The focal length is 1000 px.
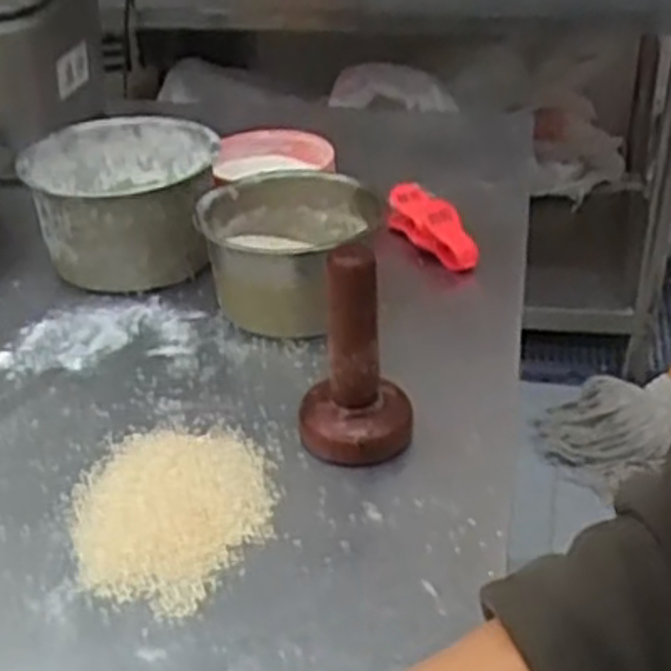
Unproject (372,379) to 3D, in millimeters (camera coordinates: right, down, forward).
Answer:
(22, 26, 591)

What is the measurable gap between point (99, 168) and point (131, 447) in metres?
0.328

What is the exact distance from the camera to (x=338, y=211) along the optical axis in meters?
0.785

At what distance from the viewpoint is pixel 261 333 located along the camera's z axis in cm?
71.5

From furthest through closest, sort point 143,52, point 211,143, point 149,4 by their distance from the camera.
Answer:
point 143,52 > point 149,4 > point 211,143

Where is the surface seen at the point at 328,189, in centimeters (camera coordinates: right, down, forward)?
(-0.5, -11.2, 77.8)

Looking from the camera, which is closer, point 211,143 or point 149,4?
point 211,143

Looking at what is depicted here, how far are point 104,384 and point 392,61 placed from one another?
1.359 meters

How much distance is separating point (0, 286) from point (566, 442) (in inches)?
48.16

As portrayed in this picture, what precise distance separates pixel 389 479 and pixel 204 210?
264 millimetres

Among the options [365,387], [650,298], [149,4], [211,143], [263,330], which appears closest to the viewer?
[365,387]

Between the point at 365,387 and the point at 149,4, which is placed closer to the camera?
the point at 365,387

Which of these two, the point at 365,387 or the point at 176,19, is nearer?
the point at 365,387

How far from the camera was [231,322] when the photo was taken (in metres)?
0.722

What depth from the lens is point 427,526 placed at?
0.541 metres

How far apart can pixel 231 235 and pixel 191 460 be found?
0.767ft

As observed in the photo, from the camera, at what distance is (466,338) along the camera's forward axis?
2.631 ft

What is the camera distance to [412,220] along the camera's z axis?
817 mm

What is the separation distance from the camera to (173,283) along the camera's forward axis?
0.787 metres

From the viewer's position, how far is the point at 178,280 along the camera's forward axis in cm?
78.7

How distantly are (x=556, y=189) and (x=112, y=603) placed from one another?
1934 millimetres

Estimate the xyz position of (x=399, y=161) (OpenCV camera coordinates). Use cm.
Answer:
(7.7, -21.0, 122.0)

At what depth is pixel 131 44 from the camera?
192.4 centimetres
